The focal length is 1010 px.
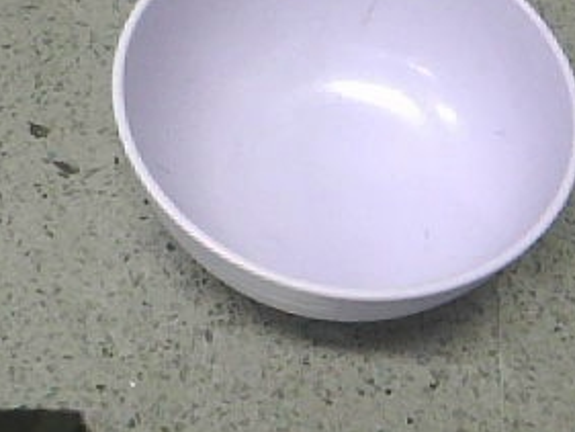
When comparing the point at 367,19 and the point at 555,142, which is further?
the point at 367,19

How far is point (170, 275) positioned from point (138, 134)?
0.05 metres

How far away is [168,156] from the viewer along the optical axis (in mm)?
303

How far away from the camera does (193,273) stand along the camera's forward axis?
1.047ft

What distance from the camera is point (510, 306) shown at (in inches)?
12.73

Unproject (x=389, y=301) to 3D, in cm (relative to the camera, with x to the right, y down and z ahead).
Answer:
(2.6, 2.2, 25.6)

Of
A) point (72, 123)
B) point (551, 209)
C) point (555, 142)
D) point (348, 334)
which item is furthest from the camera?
point (72, 123)

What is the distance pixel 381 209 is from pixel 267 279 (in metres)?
0.08

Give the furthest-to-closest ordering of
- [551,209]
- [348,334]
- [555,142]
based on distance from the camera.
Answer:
[348,334], [555,142], [551,209]

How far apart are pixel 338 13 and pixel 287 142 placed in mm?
46

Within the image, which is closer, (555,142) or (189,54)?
(555,142)

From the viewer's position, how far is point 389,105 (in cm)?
33.5

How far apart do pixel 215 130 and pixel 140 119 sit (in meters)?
0.04

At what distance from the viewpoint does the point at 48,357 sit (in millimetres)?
302

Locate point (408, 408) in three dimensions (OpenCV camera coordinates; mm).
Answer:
(36, 58, 303)

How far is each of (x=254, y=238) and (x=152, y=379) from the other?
2.03 inches

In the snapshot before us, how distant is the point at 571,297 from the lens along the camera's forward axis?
1.076 feet

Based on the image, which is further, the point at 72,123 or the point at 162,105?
the point at 72,123

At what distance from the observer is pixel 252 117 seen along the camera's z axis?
330 mm

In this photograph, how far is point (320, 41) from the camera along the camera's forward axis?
1.100 feet

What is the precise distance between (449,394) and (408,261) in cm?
4.2

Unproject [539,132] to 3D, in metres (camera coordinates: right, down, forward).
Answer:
(0.075, -0.025, 0.299)

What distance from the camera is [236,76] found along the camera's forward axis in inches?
12.98
